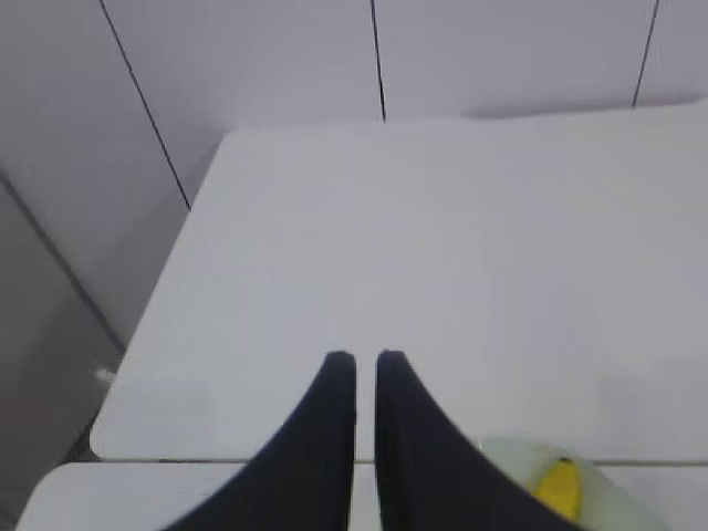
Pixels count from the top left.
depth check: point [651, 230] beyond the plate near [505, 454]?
Yep

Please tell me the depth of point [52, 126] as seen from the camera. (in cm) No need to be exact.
97

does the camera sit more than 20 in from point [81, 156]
Yep

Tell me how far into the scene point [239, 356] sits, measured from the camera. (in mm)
585

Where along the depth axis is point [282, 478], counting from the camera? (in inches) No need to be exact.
3

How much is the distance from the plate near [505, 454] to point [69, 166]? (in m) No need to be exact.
0.94

